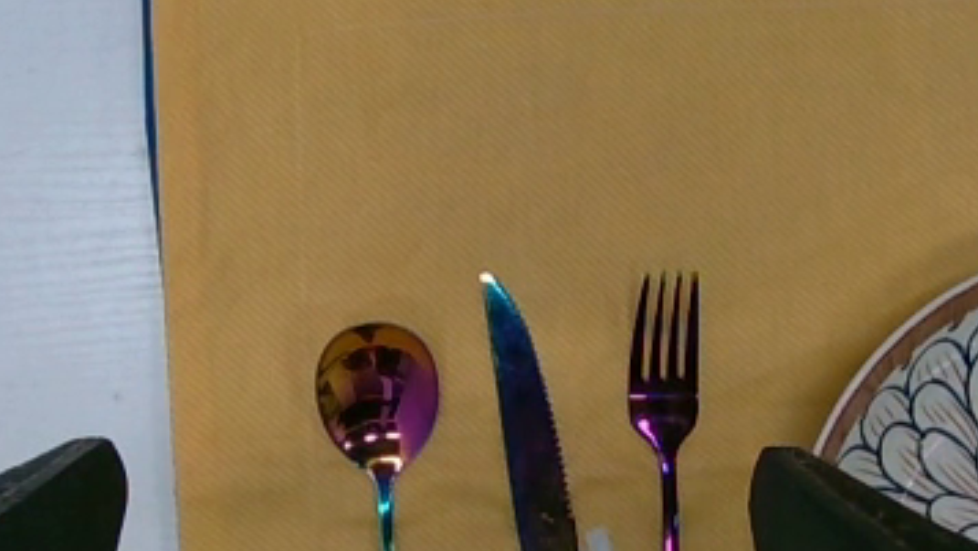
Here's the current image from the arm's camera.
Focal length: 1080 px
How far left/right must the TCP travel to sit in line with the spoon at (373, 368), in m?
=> left by 0.028
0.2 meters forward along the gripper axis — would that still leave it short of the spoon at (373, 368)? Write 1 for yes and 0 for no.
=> 0
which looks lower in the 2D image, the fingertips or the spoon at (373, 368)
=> the fingertips
